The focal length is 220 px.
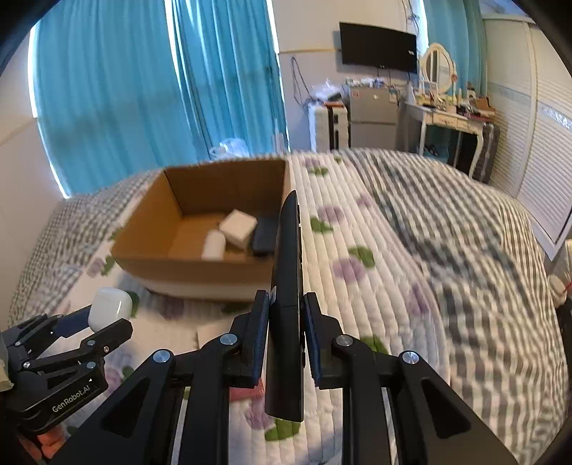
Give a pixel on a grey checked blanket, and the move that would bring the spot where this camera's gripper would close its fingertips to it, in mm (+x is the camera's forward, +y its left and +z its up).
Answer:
(464, 233), offset (125, -271, 48)

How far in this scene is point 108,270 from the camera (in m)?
0.299

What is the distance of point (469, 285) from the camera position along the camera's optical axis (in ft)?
0.602

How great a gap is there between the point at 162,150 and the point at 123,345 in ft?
5.444

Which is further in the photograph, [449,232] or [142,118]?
[142,118]

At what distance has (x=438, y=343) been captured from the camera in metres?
0.152

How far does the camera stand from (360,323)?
0.223 m

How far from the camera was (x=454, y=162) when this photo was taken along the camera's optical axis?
1769 mm

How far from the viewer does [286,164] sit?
1.002ft

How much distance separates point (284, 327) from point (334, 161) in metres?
0.456

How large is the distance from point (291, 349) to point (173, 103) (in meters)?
2.141

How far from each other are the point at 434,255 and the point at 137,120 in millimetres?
1704

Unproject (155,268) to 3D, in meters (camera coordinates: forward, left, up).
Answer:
(0.221, 0.150, -0.032)

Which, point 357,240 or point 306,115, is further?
point 306,115

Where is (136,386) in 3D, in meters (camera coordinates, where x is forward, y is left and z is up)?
(0.047, 0.049, -0.047)

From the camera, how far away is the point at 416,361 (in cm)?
6.1

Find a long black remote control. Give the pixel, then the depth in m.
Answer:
[287, 286], 0.116 m

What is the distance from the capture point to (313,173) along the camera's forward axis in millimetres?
448

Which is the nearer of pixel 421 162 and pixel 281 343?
pixel 281 343
